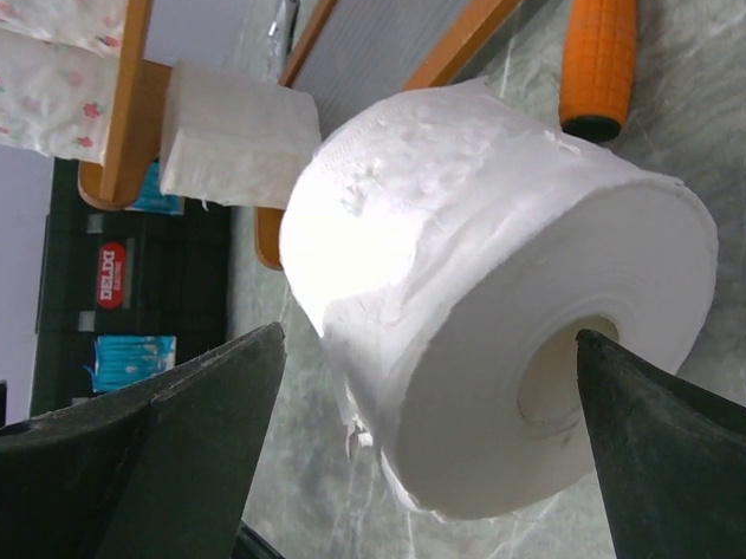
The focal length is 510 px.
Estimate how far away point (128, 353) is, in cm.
60.6
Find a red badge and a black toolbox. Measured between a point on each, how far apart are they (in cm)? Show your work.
Red badge: at (110, 291), depth ~ 61.7 cm
Black toolbox: at (155, 258), depth ~ 64.5 cm
Difference in the image plane ~ 5.7 cm
Depth difference = 64.5 - 61.7 = 2.8 cm
Distance = sqrt(difference in the image plane**2 + depth difference**2) = sqrt(5.7**2 + 2.8**2) = 6.4 cm
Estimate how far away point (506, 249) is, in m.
0.108
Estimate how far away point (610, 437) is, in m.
0.115
